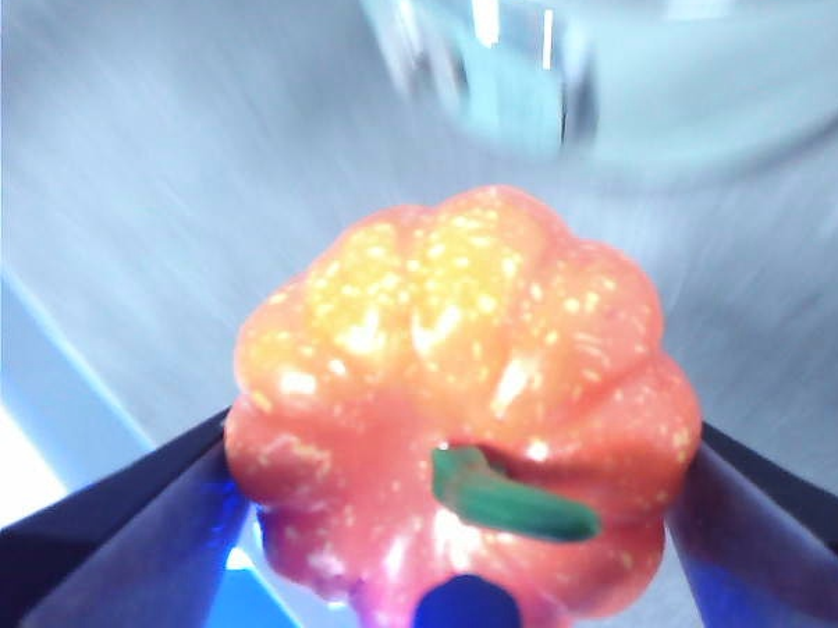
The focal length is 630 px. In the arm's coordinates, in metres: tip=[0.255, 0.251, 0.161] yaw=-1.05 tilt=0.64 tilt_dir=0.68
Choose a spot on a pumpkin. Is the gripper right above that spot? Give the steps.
Pumpkin: at (468, 405)
Going straight down, the gripper lands at: (455, 413)
Offset right in the image ~ 0.007 m
Offset up in the image ~ -0.002 m
Image right, in the arm's axes = (cos(yaw), sin(yaw)) = (cos(-1.05), sin(-1.05)) = (0.498, -0.867)
Image up, in the arm's axes = (-sin(yaw), cos(yaw)) = (0.867, 0.498)
Move = offset right * image right + offset up * image up = 0.007 * (0.498, -0.867) + (-0.002) * (0.867, 0.498) = (0.002, -0.007) m
Goal = tip + move = (0.255, 0.251) + (0.002, -0.007) = (0.257, 0.244) m
Length of the move = sqrt(0.002**2 + (-0.007)**2) = 0.007 m
Lined up (within 0.02 m)? 0.007 < 0.02, so yes
